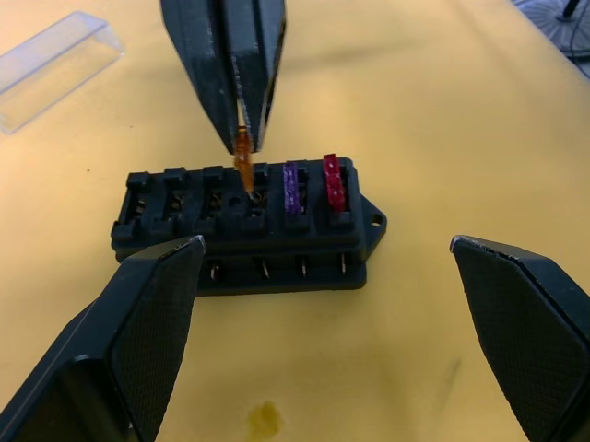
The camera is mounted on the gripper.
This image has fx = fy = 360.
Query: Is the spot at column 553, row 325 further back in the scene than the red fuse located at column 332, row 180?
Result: Nope
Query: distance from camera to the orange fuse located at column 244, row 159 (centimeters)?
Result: Roughly 12 cm from the viewpoint.
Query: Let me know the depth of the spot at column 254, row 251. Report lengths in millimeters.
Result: 127 mm or so.
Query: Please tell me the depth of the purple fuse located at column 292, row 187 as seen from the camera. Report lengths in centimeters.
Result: Somewhere near 13 cm.
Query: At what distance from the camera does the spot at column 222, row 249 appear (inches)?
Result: 5 in.
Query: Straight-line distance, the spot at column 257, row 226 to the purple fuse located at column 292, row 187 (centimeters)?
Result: ~2 cm
